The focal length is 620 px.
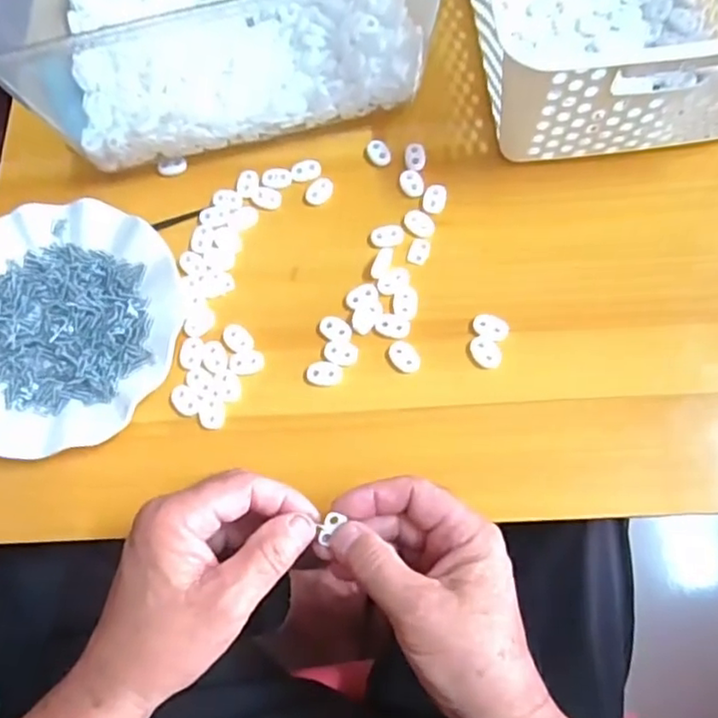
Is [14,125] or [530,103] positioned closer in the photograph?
[530,103]

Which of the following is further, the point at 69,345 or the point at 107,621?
the point at 69,345

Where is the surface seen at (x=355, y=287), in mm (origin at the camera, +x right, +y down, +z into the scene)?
(-3, -50, 436)

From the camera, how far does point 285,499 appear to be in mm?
325

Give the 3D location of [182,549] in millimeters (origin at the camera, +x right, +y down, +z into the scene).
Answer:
(-84, 91, 295)

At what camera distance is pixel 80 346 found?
1.391ft

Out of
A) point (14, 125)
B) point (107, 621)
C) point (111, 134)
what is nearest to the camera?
point (107, 621)

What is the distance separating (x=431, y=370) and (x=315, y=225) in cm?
14.1

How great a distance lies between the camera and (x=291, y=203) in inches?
18.36

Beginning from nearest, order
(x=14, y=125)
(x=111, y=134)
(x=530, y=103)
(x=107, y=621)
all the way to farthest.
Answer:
(x=107, y=621)
(x=530, y=103)
(x=111, y=134)
(x=14, y=125)

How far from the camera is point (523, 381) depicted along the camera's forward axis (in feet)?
1.38

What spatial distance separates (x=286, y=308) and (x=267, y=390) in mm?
62

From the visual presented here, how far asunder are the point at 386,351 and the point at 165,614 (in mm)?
213

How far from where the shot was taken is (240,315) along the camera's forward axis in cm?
43.6

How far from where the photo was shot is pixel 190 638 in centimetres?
28.0

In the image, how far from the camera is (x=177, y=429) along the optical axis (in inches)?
16.31

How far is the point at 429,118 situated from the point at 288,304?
0.19m

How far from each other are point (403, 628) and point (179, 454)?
19.3 cm

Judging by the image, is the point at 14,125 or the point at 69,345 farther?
the point at 14,125

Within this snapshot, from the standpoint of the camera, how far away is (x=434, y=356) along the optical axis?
0.42 metres

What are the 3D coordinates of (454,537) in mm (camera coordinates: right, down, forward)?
(48, 90, 314)

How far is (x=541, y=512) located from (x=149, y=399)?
27.0 cm

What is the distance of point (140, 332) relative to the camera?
42.4 centimetres
